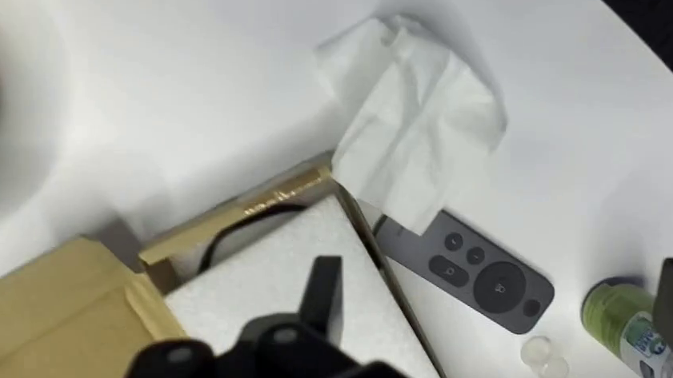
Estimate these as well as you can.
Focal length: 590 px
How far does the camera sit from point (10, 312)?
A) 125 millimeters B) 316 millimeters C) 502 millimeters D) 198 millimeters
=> B
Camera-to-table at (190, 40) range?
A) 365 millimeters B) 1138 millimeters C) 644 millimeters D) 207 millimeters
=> A
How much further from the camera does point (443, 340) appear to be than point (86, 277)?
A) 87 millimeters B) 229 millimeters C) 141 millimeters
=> A
